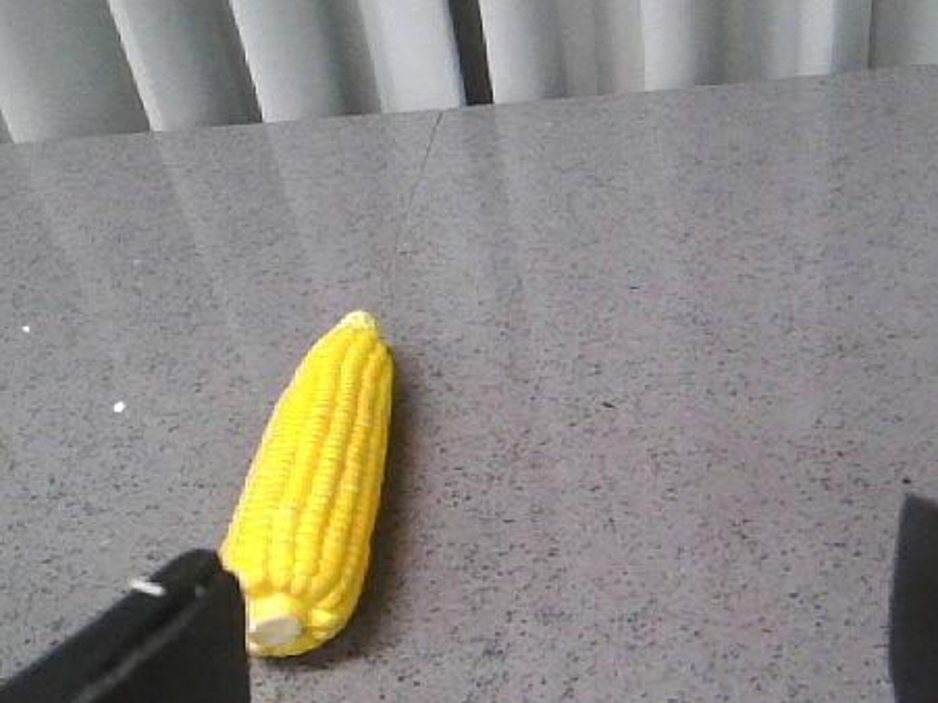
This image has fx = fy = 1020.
> What's the left-right separation from the fingertips to the cob near (296, 548)? Answer in cm. Positive means left.
8.9
> How far must I push the gripper forward so the fingertips line up with the cob near (296, 548)? Answer in cm.
19.0
